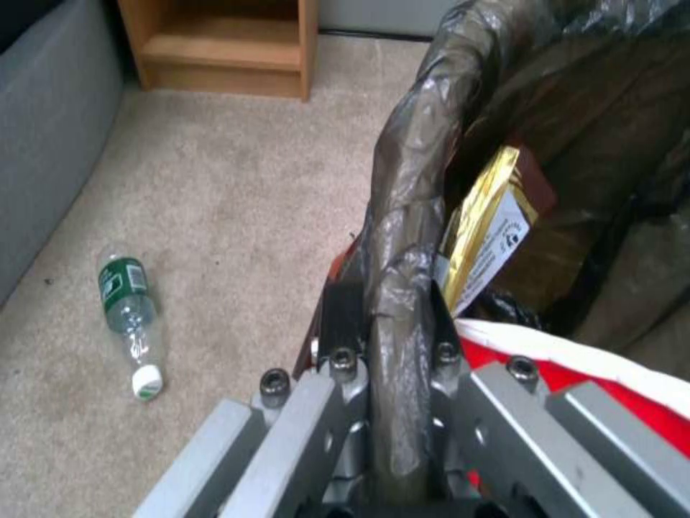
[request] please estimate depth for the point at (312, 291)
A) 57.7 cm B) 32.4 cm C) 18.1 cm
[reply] A
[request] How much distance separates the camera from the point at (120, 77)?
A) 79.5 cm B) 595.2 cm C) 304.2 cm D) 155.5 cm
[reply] A
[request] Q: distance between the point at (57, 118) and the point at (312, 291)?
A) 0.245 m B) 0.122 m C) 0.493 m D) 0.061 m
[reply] C
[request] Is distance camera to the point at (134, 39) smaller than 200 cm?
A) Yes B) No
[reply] A
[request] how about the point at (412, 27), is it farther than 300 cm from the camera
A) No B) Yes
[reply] A
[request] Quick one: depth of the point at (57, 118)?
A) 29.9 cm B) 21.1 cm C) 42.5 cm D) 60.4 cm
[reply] D
